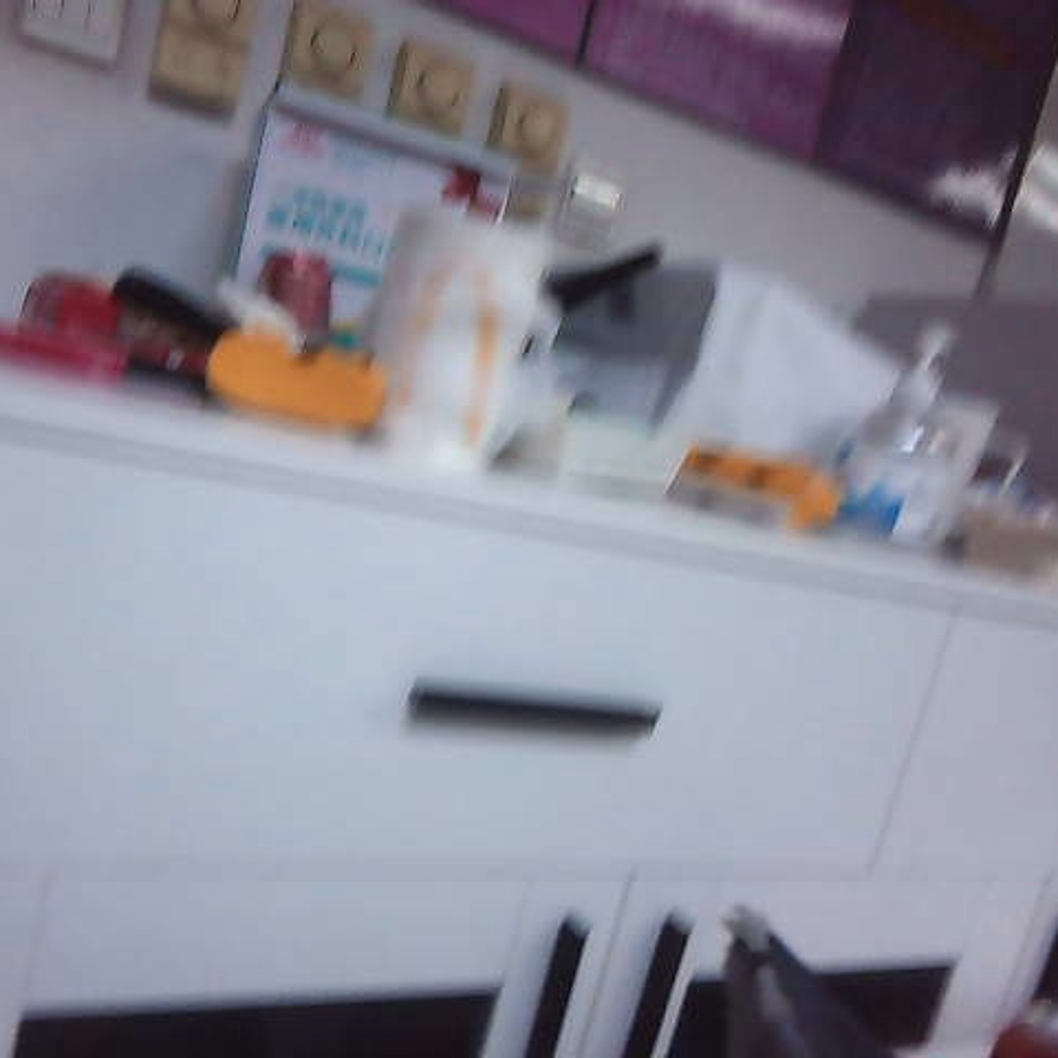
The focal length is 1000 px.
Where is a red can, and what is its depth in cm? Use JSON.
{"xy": [296, 276], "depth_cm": 85.9}
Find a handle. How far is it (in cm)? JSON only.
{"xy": [452, 704], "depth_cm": 49.8}
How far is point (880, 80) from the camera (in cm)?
123.3
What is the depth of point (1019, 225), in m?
1.37
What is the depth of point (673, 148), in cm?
116.7
